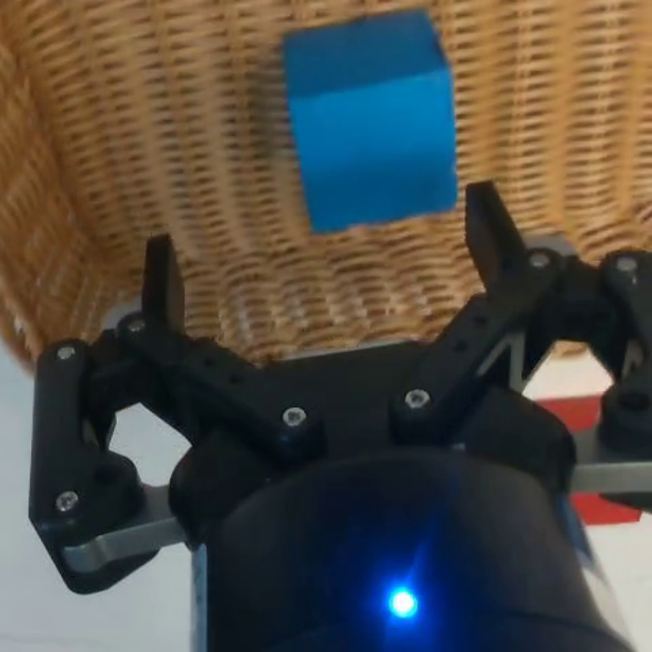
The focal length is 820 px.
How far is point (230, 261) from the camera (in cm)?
36.2
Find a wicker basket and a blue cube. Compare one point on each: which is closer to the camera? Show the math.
Wicker basket: pixel (74, 129), depth ≈ 32.3 cm
Blue cube: pixel (370, 80), depth ≈ 25.4 cm
Depths: 25.4 < 32.3
Closer to the camera: blue cube
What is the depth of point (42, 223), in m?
0.329
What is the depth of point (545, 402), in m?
0.436
